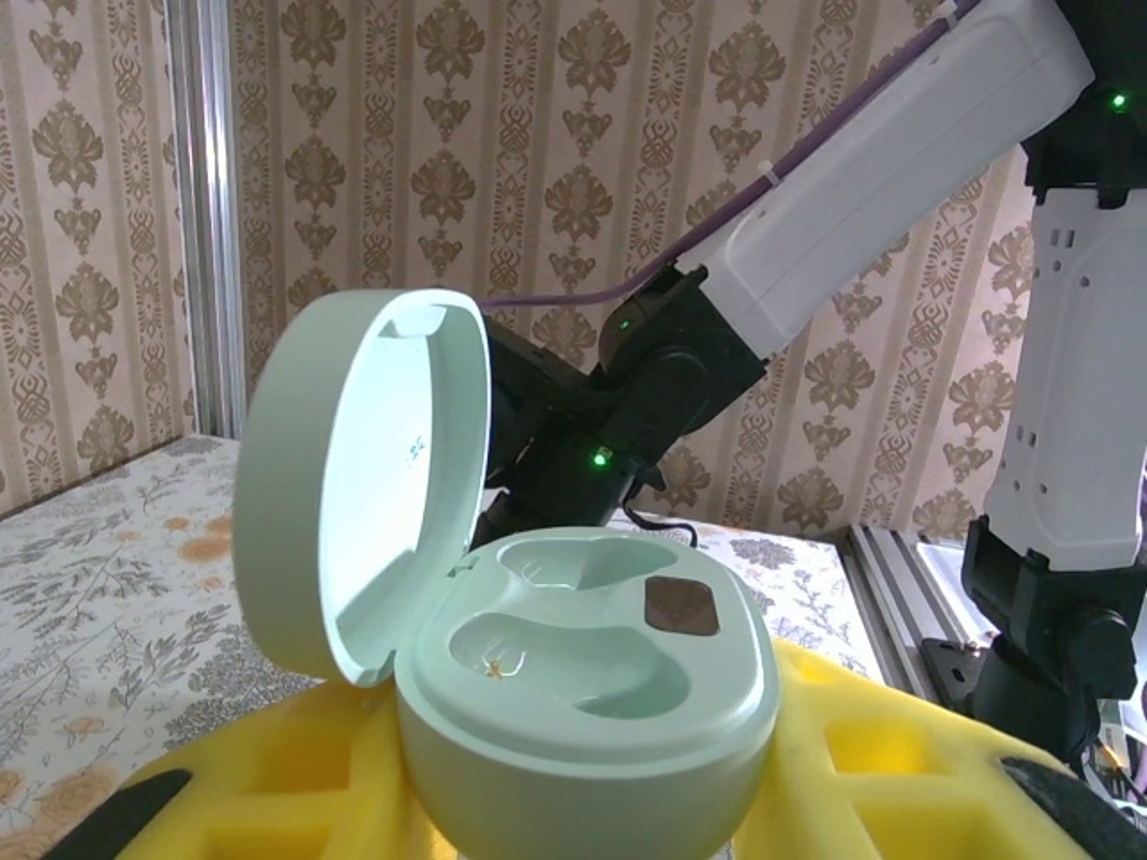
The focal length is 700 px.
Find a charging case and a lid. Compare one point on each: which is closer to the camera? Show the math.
Charging case: at (586, 679), depth ≈ 8.0 cm
Lid: at (400, 366), depth ≈ 10.8 cm
Comparison: 8.0 < 10.8
Answer: charging case
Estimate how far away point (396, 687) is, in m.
0.07
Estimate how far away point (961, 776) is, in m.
0.07
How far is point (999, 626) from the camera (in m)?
0.41
